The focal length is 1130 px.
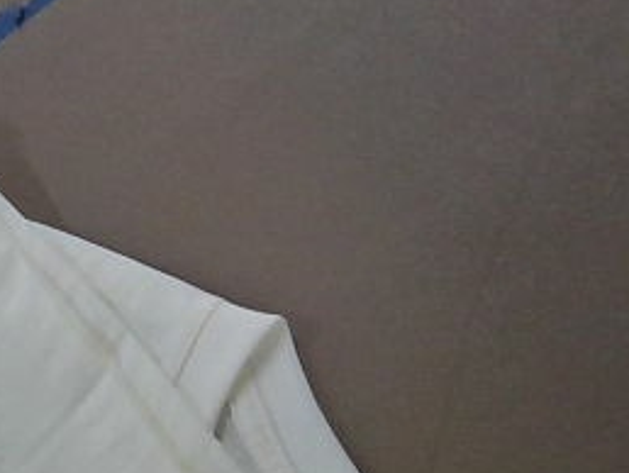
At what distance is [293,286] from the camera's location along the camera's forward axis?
14.43 inches

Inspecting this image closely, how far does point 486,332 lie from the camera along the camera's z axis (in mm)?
349

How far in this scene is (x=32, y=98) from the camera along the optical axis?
413 millimetres

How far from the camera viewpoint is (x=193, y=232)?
0.38 meters

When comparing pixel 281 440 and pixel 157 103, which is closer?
pixel 281 440

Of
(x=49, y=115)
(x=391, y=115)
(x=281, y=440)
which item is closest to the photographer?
(x=281, y=440)

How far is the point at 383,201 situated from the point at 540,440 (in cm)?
9.1

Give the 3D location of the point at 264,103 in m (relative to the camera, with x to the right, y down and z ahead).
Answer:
(-0.017, -0.045, 0.390)

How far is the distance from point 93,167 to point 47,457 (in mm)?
103

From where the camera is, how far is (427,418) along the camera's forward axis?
0.34m

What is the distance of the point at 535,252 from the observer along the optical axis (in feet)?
1.16

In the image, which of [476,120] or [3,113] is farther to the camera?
[3,113]

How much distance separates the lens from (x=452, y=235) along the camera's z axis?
1.184 ft

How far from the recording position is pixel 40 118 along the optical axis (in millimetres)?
409

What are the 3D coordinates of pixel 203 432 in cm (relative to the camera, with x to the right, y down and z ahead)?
(-3.6, 6.3, 35.7)

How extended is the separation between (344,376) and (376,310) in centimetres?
2.3

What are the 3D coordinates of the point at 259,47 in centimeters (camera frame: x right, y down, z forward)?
(-1.9, -6.4, 39.7)

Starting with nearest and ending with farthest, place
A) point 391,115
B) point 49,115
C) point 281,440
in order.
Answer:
point 281,440, point 391,115, point 49,115

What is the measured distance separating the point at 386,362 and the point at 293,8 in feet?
0.42

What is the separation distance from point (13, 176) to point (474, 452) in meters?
0.19

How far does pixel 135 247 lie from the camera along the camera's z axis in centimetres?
38.5

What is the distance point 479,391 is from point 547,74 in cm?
10.4

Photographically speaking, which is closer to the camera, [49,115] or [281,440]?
[281,440]
